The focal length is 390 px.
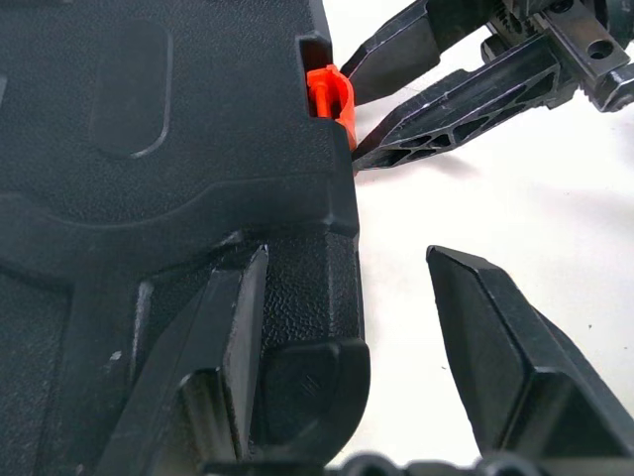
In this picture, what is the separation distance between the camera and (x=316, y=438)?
0.097 meters

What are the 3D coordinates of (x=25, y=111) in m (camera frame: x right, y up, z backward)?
(-0.098, 0.043, -0.130)

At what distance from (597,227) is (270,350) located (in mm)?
161

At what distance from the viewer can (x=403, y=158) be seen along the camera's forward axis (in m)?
0.153

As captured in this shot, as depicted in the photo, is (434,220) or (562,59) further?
(434,220)

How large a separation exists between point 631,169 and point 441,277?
158 mm

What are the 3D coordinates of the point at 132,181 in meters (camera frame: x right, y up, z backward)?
(-0.057, 0.018, -0.120)

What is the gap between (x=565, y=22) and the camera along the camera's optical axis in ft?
0.398

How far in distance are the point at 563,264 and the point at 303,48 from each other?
0.465 ft

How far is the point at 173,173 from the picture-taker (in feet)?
0.402

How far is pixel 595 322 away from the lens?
6.20 inches

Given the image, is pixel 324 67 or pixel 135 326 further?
pixel 324 67

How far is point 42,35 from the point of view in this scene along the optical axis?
0.482 ft

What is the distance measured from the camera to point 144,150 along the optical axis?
0.411 ft

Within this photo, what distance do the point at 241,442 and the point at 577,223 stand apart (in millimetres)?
175

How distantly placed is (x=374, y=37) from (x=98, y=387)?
0.158m

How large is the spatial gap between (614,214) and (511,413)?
0.523 feet

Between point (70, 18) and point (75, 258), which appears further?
point (70, 18)

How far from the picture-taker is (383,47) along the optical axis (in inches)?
6.31

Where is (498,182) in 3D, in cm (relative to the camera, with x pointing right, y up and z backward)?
(8.4, 2.6, -18.0)

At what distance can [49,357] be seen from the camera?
97mm
